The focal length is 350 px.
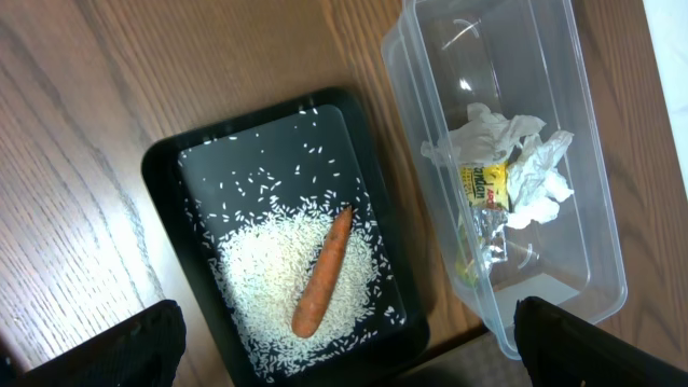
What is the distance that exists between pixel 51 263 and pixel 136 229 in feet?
0.25

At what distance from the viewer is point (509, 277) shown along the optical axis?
1.315ft

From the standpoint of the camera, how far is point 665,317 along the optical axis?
0.46 m

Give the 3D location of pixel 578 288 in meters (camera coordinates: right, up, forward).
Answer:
(0.236, -0.095, 0.347)

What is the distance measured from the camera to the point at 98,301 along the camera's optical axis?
12.57 inches

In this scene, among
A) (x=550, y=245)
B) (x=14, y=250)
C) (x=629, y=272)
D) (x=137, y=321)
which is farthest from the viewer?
(x=629, y=272)

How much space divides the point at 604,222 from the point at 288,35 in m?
0.33

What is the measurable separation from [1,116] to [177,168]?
0.461 feet

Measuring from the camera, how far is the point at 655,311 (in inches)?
17.97

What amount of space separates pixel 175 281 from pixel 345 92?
0.785 ft

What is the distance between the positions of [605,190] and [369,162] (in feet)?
0.68

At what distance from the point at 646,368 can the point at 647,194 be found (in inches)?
19.66

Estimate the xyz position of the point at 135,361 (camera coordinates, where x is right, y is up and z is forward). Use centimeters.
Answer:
(-4.5, -3.6, 7.5)

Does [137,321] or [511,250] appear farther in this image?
[511,250]

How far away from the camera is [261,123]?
1.063ft

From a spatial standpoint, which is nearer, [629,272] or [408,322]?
[408,322]

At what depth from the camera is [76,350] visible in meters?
0.07

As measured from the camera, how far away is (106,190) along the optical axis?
309 millimetres

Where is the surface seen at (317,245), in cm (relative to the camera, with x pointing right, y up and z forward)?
(-2.6, -5.1, 34.9)

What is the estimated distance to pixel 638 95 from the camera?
1.351ft

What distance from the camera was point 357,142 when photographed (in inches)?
13.42

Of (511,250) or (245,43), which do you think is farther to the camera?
(511,250)

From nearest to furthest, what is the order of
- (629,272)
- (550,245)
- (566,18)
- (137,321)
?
(137,321)
(566,18)
(550,245)
(629,272)
